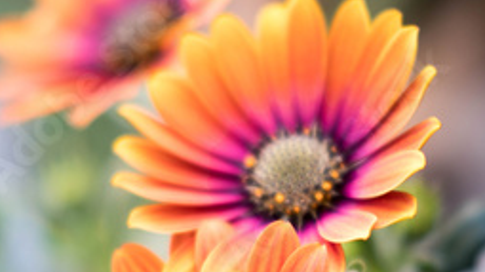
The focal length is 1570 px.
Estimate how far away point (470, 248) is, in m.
0.292
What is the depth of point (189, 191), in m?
0.264
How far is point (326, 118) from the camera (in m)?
0.269
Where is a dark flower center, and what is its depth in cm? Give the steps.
Pixel: (293, 175)
Opposite edges: (250, 196), (341, 156)
Size in the image = sqrt((341 - 250)**2 + (196 - 156)**2) = 99 px
True size ~ 1.7 cm
Depth = focal length * true size / size in the image = 1570 * 1.7 / 99 = 27.0 cm
